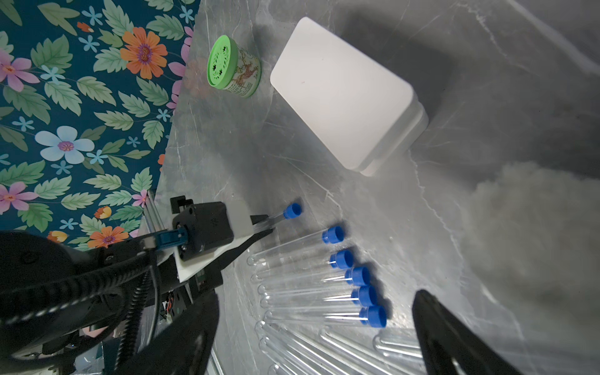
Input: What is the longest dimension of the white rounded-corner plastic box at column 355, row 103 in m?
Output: 0.146
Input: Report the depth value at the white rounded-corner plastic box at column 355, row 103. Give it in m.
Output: 0.155
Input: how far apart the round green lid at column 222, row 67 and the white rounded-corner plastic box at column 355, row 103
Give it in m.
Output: 0.234
